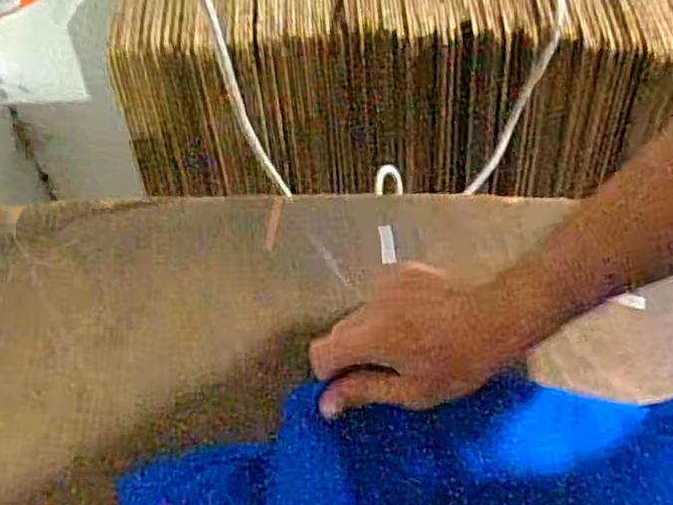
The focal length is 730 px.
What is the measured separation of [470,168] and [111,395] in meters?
0.456

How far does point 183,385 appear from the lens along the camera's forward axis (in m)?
0.512

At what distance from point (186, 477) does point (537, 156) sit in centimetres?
53.3

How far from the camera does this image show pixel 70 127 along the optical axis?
907mm

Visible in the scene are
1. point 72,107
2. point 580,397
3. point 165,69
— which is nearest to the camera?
point 580,397

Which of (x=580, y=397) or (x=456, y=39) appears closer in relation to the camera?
(x=580, y=397)

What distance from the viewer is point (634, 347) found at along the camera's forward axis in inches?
21.11

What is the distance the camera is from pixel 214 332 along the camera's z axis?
0.533m

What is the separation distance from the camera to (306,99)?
0.734m

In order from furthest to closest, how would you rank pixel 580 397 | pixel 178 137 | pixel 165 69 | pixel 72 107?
1. pixel 72 107
2. pixel 178 137
3. pixel 165 69
4. pixel 580 397

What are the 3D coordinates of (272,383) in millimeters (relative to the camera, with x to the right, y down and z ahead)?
(-43, 88, 516)

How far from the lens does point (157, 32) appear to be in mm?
666

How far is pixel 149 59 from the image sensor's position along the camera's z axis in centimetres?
67.3

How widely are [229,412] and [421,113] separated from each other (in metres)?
0.386

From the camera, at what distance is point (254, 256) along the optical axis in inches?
22.60

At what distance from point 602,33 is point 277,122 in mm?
344

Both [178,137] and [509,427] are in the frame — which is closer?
[509,427]

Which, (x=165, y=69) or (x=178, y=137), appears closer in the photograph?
(x=165, y=69)

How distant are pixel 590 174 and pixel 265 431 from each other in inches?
20.80

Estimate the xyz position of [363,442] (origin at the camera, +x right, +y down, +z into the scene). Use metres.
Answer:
(0.019, 0.127, 0.506)

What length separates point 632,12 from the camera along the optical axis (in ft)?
2.321

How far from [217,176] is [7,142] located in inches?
11.86

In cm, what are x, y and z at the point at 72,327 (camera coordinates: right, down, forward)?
(-18.9, 5.2, 54.1)
